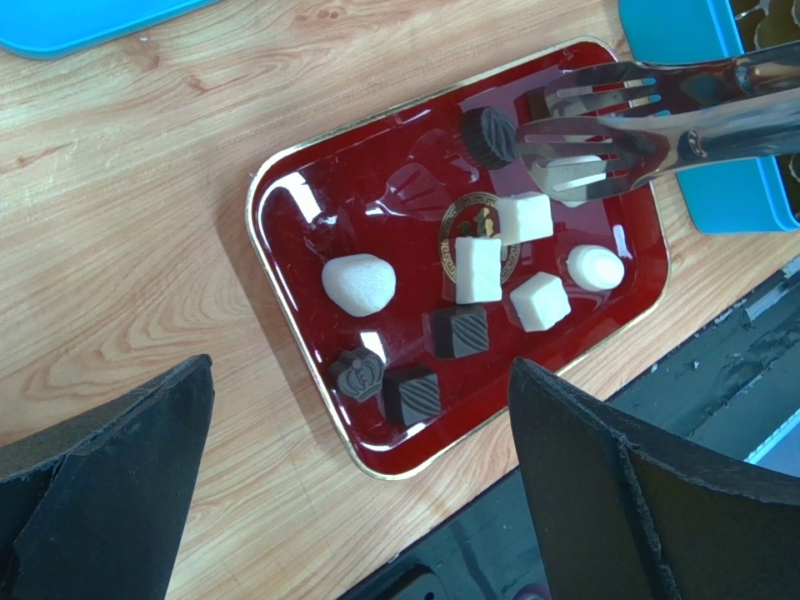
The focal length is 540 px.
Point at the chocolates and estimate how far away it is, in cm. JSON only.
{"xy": [478, 268], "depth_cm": 28.3}
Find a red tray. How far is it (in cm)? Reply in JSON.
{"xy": [348, 201], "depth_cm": 26.4}
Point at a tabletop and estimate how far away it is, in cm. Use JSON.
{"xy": [9, 226], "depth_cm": 20.9}
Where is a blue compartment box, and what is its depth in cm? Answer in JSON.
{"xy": [705, 206], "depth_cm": 36.0}
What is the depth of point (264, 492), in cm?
26.1
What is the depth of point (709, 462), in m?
0.08
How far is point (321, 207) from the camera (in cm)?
25.8
